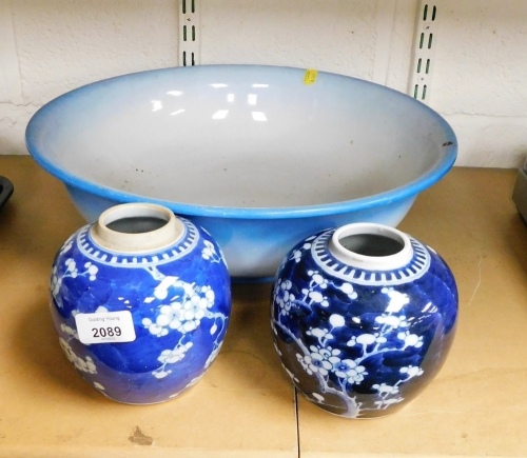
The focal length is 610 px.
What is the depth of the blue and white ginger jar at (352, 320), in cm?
43.3
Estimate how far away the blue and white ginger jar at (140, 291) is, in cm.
43.6
